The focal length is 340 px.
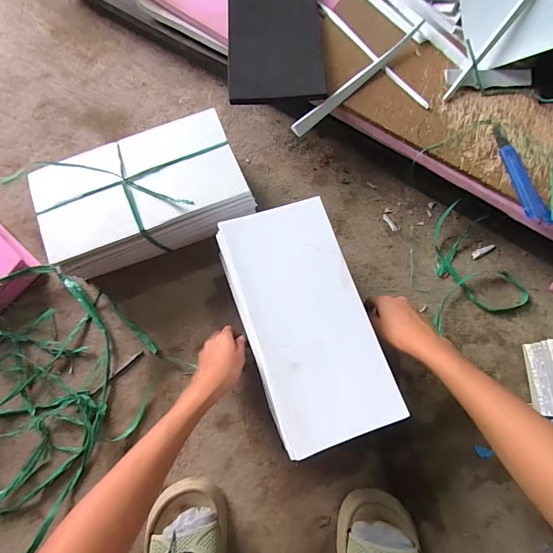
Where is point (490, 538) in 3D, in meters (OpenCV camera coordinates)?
(0.292, 0.358, 0.462)

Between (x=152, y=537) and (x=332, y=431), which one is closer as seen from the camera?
(x=332, y=431)

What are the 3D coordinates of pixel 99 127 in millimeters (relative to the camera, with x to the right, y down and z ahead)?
(-336, -284, 647)

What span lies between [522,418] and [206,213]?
421mm

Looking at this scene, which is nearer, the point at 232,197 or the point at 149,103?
the point at 232,197

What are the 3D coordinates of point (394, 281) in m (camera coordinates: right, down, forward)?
(0.193, 0.008, 0.556)

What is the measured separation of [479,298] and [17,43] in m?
1.017

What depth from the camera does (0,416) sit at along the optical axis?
0.501m

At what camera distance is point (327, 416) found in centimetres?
38.1

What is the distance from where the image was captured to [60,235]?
18.00 inches

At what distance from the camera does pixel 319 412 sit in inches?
15.05

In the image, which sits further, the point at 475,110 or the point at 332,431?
the point at 475,110

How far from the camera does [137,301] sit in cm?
54.6

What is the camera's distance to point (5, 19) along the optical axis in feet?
2.390

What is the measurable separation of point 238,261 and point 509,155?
0.429 meters

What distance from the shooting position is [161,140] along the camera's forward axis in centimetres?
50.8

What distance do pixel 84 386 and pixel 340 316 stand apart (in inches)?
15.83

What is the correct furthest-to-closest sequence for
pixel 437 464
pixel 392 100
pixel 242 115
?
pixel 242 115 → pixel 392 100 → pixel 437 464

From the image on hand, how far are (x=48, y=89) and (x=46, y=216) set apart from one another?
376mm

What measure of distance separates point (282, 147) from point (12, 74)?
56.3 cm

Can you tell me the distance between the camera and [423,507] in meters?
0.473

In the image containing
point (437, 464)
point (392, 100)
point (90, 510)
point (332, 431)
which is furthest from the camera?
point (392, 100)

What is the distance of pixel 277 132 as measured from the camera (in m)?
0.636
